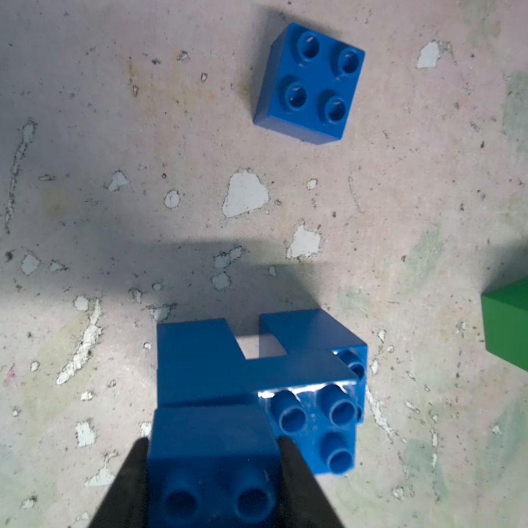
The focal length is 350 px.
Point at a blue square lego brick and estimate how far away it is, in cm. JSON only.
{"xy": [212, 464], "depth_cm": 7.7}
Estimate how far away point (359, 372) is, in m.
0.134
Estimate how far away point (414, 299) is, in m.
0.172
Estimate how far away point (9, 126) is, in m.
0.130
